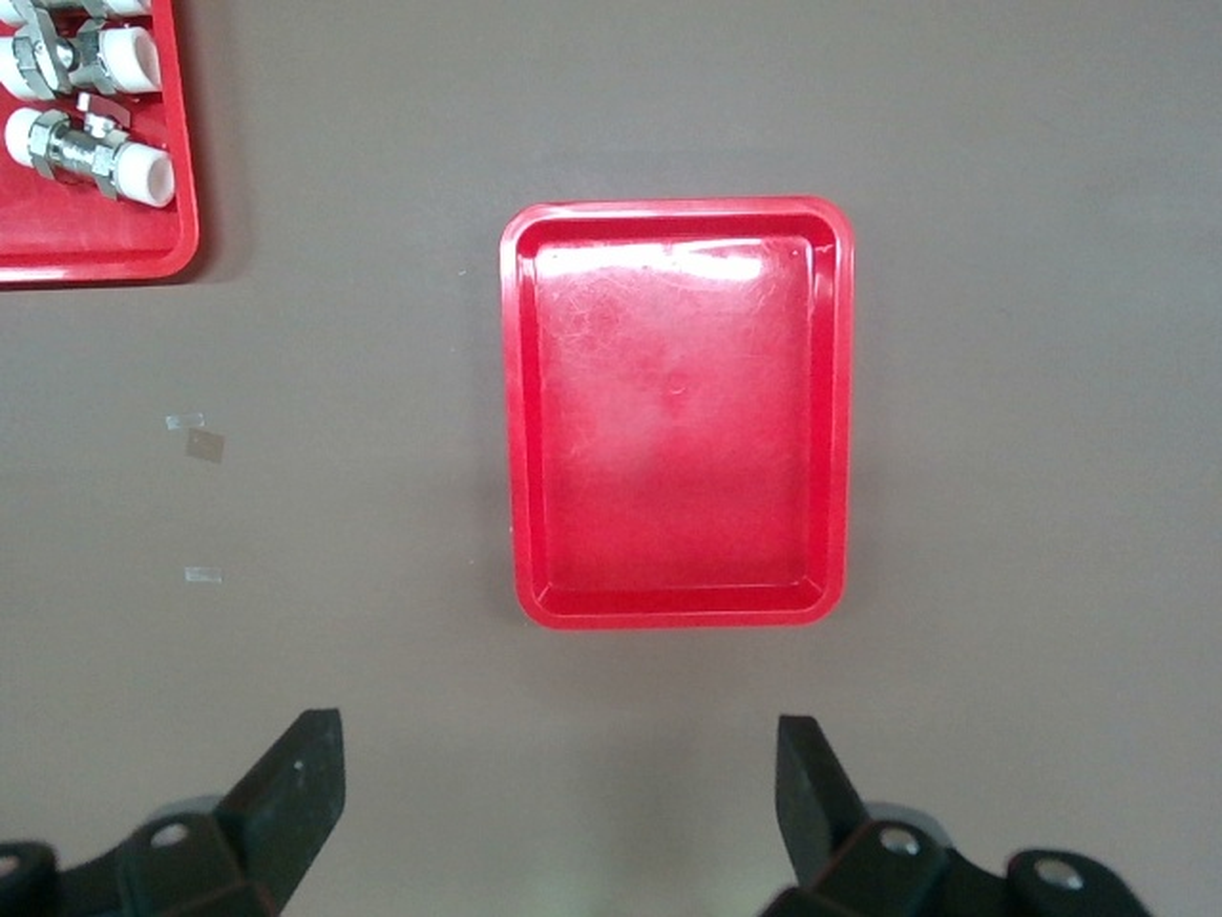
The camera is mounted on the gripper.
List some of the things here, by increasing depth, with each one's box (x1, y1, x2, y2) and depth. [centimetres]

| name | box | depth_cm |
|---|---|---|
| metal valve fitting | [0, 0, 160, 101] | 50.7 |
| metal valve fitting | [6, 94, 174, 208] | 51.9 |
| red plastic tray | [0, 0, 200, 285] | 57.2 |
| red plastic tray | [500, 197, 853, 629] | 58.9 |

